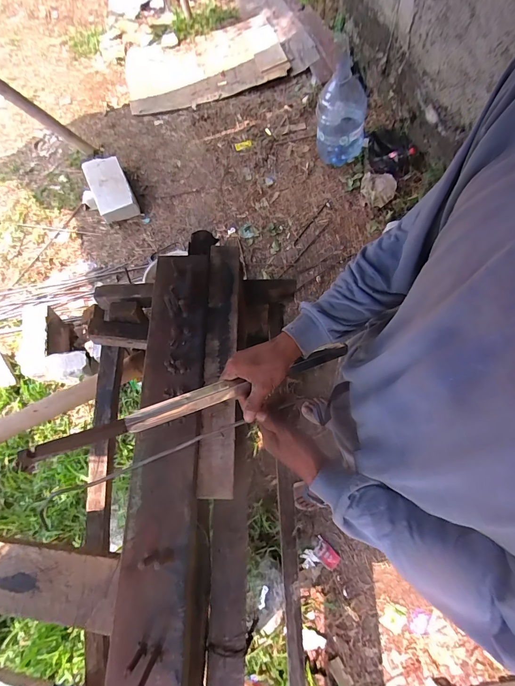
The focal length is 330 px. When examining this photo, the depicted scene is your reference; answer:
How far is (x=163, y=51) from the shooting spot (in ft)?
7.087

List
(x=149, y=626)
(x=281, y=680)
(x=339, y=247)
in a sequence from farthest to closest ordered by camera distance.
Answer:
(x=339, y=247) → (x=281, y=680) → (x=149, y=626)

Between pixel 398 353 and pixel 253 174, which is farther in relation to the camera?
pixel 253 174

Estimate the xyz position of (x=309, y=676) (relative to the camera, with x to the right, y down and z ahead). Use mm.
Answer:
(168, 1072, 1072)

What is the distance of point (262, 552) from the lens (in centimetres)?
115.1

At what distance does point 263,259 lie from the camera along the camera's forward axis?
1.654 m

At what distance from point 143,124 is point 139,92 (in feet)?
0.897

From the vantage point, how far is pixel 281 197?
1.778 meters

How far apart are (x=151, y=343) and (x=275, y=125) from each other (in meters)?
1.854

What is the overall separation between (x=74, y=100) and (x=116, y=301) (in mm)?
2164

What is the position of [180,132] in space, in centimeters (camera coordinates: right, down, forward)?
(-46.2, -127.1, 198.5)

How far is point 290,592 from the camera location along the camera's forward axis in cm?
73.1

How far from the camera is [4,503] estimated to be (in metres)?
1.259

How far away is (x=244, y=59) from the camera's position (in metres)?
2.084

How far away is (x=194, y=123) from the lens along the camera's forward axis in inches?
78.44

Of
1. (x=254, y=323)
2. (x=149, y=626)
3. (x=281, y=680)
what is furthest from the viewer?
(x=281, y=680)

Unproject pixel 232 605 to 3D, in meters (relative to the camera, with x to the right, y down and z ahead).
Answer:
(-0.037, 0.402, 0.510)

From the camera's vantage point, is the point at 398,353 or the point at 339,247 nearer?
the point at 398,353

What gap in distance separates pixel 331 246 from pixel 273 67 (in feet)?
4.277

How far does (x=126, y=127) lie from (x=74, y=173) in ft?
1.395

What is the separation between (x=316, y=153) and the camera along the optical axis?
1846mm

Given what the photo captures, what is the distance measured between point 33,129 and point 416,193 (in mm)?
2249

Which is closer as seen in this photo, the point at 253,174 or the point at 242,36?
the point at 253,174
